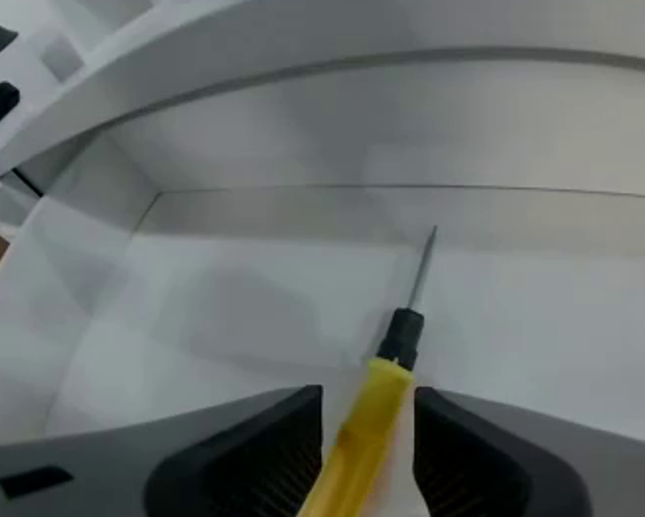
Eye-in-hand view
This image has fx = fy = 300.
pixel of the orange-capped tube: No orange-capped tube in view.
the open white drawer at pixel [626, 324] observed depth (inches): 3.5
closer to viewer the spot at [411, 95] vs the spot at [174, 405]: spot at [411, 95]
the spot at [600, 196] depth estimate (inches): 4.7
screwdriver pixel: [350, 472]
